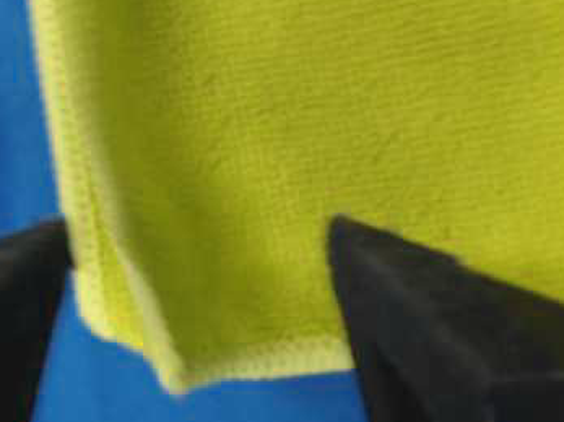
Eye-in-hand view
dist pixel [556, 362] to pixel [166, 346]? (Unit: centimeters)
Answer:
9.0
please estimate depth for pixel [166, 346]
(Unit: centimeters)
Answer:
17.4
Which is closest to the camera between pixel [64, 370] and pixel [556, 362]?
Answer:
pixel [556, 362]
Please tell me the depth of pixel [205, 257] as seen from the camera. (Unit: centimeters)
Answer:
18.4
